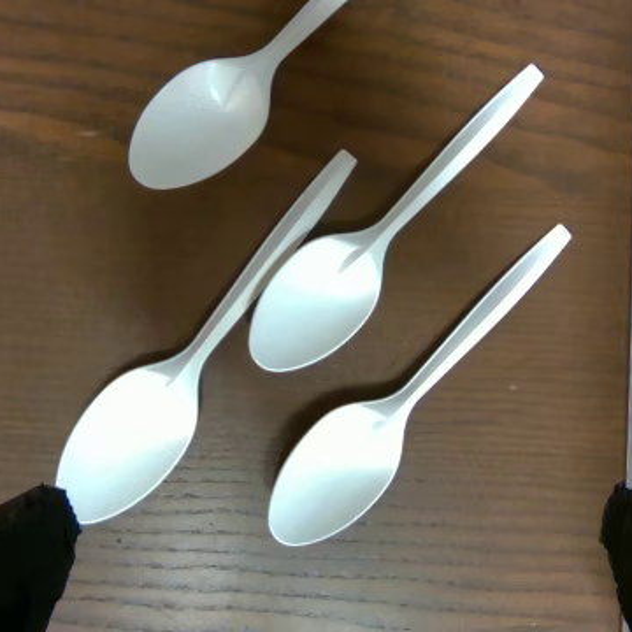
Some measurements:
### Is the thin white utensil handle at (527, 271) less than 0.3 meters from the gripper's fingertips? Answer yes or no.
yes

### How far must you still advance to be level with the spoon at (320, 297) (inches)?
Something like 4.8 inches.

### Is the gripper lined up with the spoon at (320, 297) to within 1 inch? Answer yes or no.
yes

